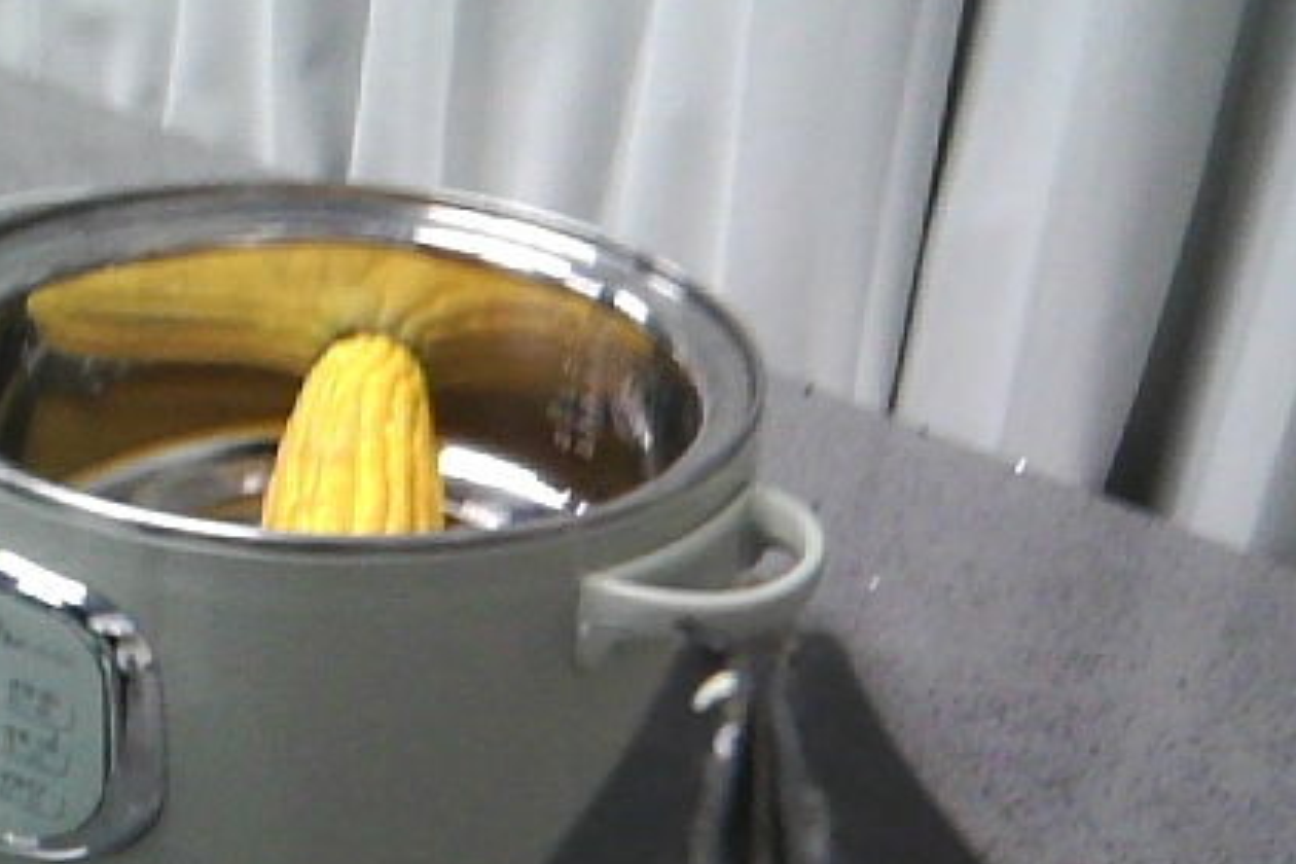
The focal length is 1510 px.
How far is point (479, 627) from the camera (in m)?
0.340
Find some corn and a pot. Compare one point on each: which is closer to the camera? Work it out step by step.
Corn: at (362, 452), depth ≈ 44.1 cm
Pot: at (205, 735), depth ≈ 33.0 cm
Depths: 33.0 < 44.1
Answer: pot
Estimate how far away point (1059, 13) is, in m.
0.677
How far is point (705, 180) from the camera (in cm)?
79.5
